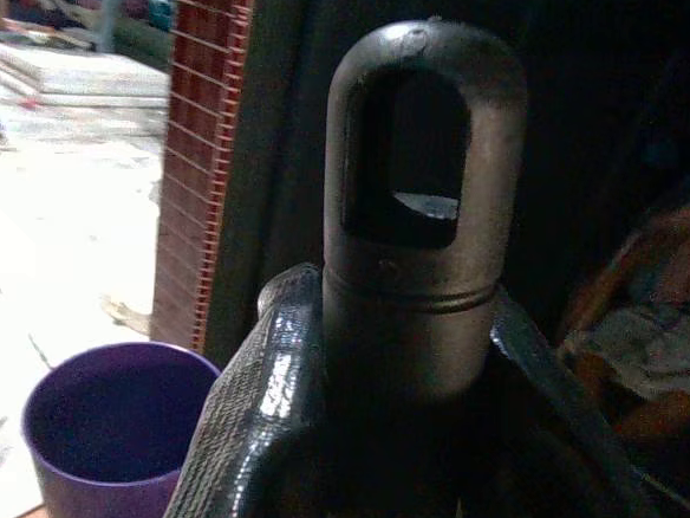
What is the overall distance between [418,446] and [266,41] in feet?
2.385

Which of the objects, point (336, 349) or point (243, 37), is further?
point (243, 37)

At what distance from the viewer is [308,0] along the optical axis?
2.281ft

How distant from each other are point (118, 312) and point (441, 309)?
130.3cm

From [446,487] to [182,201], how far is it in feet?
2.834

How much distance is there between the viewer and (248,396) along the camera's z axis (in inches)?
2.37

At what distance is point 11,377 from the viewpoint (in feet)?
3.292

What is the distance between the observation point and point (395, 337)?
5.9 centimetres

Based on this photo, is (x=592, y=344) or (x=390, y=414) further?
(x=592, y=344)

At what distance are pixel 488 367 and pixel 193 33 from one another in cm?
81.0

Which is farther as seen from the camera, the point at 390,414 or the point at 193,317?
the point at 193,317

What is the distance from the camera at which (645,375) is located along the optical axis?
91.7cm

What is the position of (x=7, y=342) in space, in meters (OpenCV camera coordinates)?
(-0.767, 0.189, 1.083)

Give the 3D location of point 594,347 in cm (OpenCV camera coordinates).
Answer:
(50.3, 17.7, 97.8)

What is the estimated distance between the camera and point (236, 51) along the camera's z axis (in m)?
0.686

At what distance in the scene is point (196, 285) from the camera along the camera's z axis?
891 millimetres

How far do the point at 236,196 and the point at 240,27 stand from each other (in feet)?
0.873

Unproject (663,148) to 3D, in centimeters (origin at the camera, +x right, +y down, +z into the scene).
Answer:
(59.7, -20.7, 91.2)

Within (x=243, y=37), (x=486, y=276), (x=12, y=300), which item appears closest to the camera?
(x=486, y=276)

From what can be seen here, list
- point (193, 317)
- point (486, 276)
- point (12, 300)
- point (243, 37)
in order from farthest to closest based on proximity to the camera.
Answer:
point (12, 300)
point (193, 317)
point (243, 37)
point (486, 276)

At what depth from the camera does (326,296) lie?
64 mm

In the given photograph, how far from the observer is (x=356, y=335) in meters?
0.061

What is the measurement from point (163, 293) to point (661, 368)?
0.972 meters
